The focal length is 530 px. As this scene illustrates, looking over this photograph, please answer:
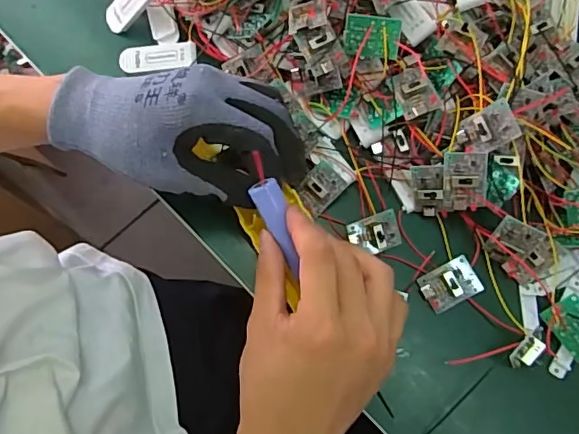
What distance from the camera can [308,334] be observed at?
26.6cm

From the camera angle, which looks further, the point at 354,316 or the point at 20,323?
the point at 20,323

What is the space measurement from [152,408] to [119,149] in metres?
0.22

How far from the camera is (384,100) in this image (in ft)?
1.18

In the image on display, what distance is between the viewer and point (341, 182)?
36.4 cm

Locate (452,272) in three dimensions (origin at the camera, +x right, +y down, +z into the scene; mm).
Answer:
(105, 36, 339)

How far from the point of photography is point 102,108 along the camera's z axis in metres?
0.32

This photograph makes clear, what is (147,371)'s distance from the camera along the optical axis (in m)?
0.43

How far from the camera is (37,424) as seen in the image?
367mm

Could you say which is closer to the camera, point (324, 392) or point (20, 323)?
point (324, 392)

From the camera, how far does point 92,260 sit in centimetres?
52.5

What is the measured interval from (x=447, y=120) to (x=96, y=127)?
0.731ft

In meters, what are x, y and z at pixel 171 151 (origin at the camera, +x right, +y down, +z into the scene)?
(-0.070, -0.039, 0.313)

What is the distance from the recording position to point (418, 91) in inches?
13.57

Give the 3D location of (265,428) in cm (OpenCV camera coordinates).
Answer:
(-1.3, 11.5, 28.6)

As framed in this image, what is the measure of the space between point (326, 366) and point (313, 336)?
0.02m

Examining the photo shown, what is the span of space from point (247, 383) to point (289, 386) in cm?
3.1

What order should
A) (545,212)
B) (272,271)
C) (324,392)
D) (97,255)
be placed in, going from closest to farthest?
(324,392)
(272,271)
(545,212)
(97,255)

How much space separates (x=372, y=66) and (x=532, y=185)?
13.5cm

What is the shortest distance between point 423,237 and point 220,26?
21.6 cm

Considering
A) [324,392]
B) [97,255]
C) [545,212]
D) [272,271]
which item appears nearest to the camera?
[324,392]

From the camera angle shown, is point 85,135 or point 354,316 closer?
point 354,316

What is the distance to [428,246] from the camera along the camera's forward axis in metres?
0.36
